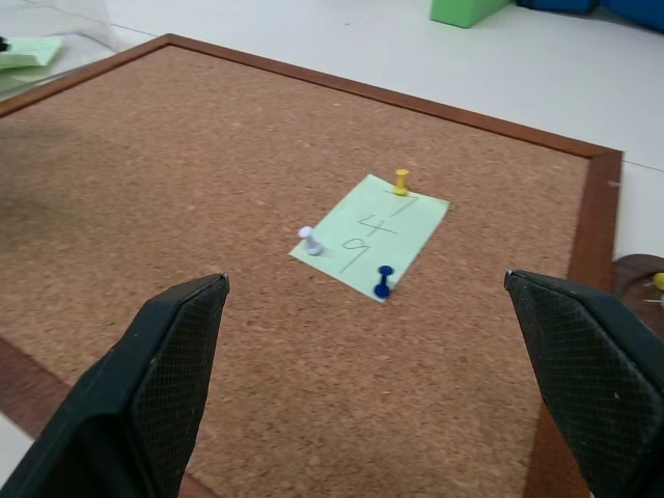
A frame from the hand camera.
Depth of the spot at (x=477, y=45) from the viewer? Somewhere near 15.6 in.
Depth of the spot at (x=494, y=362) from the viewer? Somewhere near 6.1 in.
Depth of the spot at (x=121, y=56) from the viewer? Somewhere near 13.5 in.
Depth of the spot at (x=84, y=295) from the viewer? Somewhere near 6.8 in.
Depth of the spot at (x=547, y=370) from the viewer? Somewhere near 3.3 in.
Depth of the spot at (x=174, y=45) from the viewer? Somewhere near 14.4 in.
